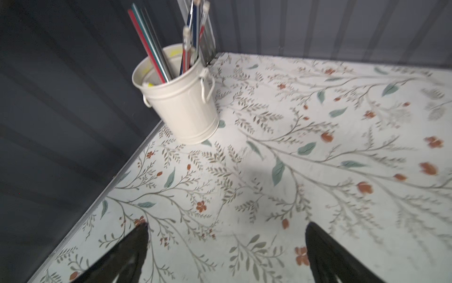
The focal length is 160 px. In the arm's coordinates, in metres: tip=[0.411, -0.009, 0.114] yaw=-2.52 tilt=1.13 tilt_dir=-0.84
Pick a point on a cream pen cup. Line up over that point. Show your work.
Cream pen cup: at (178, 102)
Going straight down, the gripper lands at: (246, 252)
Offset right in the image ≈ -0.067 m
Offset up in the image ≈ 0.150 m
Image right, in the arm's axes = (cos(yaw), sin(yaw)) = (cos(-2.52), sin(-2.52)) = (-0.813, -0.582)
Image up, in the arm's axes = (-sin(yaw), cos(yaw)) = (0.582, -0.813)
Move = offset right * image right + offset up * image up = -0.067 * (-0.813, -0.582) + 0.150 * (0.582, -0.813) = (0.142, -0.083) m
New position = tip + move = (0.411, -0.009) + (0.142, -0.083) = (0.553, -0.092) m
Length of the move = sqrt(0.142^2 + (-0.083)^2) = 0.164 m
Lined up to begin with (within 0.02 m)? 0.164 >= 0.02, so no
